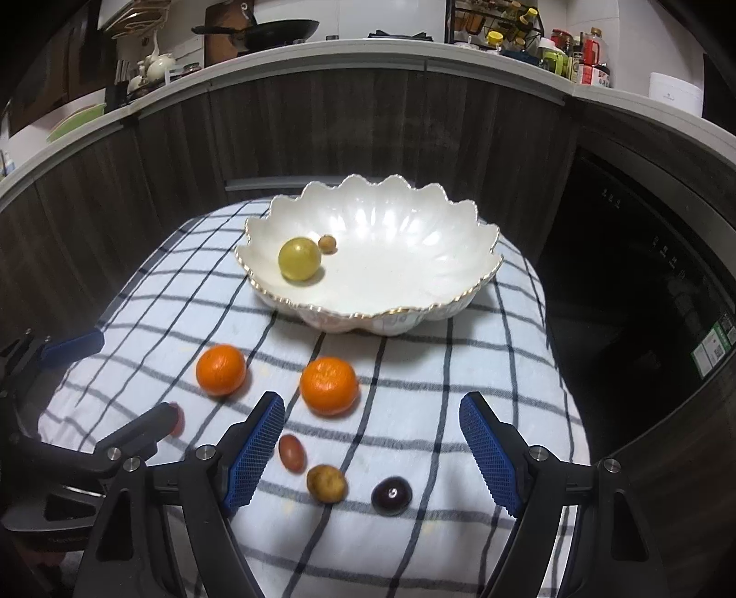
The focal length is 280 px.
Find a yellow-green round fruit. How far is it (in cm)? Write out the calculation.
Pixel: (300, 256)
Edge pixels: (299, 237), (299, 281)
Size in the image = 281 − 237 = 44 px
True size ≈ 4.8 cm
Distance from the camera = focal length × true size ÷ size in the image = 280 × 4.8 ÷ 44 = 30.5 cm
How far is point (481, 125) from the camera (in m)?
0.537
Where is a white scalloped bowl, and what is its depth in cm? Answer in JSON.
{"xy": [415, 256], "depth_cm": 35.7}
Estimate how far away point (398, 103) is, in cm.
53.4
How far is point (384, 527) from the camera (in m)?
0.150
